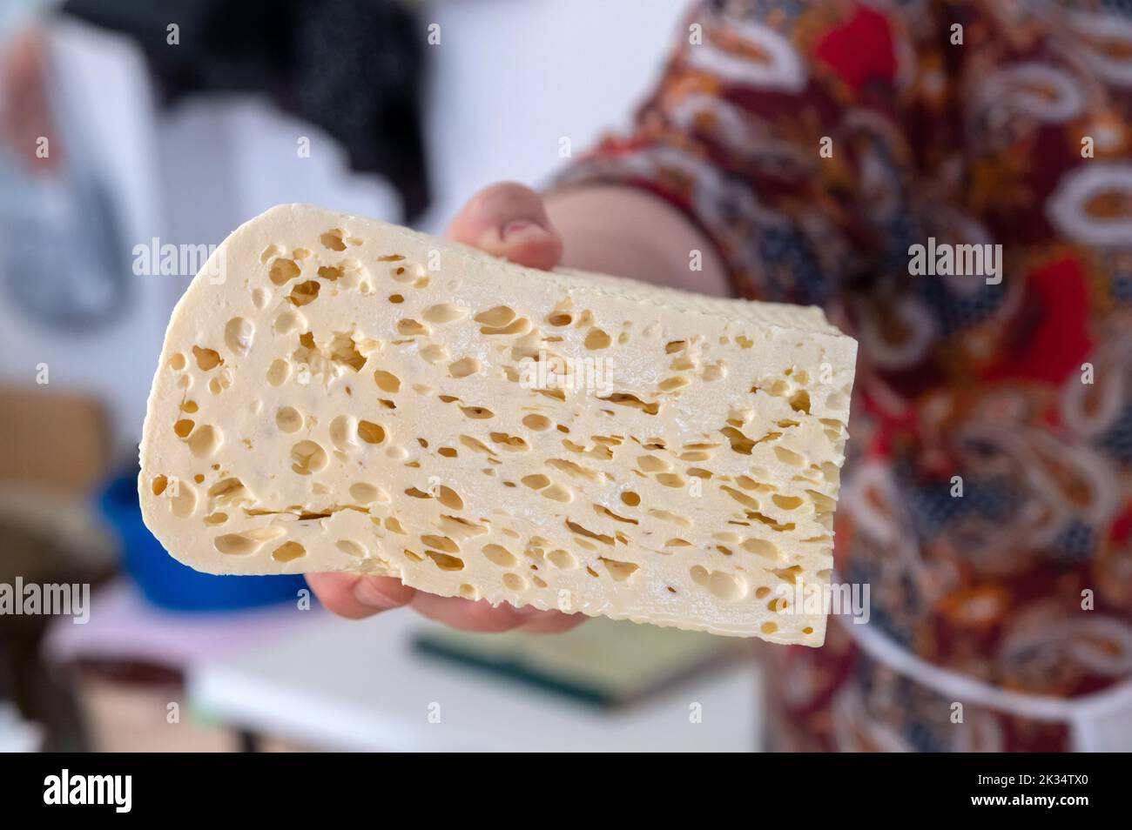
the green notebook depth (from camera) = 1.25 m
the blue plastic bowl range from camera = 1.47 m
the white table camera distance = 1.23 m
